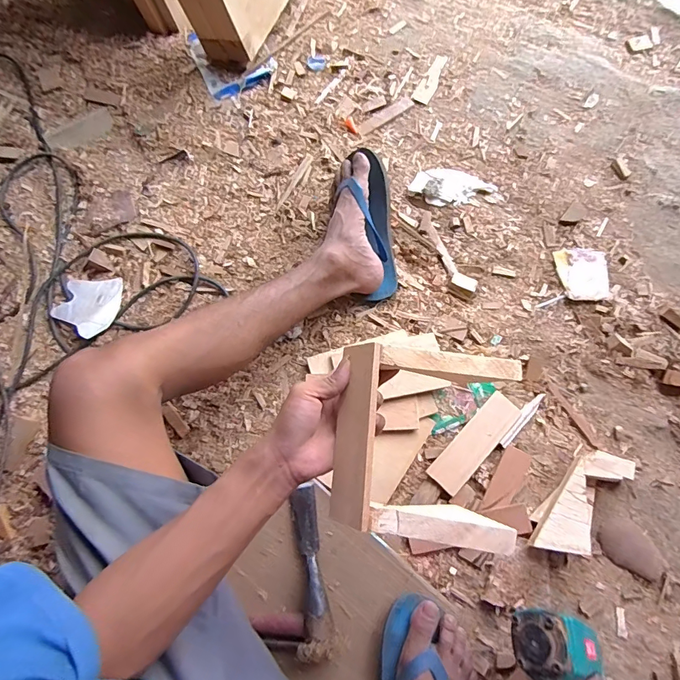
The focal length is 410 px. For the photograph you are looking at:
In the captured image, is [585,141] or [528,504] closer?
[528,504]

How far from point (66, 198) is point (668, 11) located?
130.5 cm

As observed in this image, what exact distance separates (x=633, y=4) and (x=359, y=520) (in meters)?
1.20

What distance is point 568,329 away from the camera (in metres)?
0.67

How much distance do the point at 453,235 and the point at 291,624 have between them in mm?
643

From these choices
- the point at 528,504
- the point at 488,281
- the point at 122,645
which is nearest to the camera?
the point at 122,645

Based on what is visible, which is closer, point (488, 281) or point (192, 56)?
point (488, 281)

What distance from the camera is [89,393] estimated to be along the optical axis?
447mm

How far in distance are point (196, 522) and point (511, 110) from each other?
0.88m

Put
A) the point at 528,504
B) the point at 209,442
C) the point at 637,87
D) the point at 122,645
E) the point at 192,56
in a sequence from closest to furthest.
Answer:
the point at 122,645
the point at 528,504
the point at 209,442
the point at 637,87
the point at 192,56

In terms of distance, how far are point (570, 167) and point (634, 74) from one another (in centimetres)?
26.7

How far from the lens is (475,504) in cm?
57.8

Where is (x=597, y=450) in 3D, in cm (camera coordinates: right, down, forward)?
(37.0, 15.9, 59.4)

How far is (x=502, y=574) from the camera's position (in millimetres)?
542

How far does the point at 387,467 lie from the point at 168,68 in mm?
927

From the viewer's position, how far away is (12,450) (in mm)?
663

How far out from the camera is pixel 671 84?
0.81 metres

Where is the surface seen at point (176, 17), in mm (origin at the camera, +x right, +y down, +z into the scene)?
(-351, -689, 885)

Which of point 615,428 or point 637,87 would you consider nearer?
point 615,428

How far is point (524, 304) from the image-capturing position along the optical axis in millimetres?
695

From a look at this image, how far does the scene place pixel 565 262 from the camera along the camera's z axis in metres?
0.71

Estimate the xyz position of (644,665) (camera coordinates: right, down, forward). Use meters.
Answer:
(0.383, 0.409, 0.519)

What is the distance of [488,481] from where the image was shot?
0.59 metres
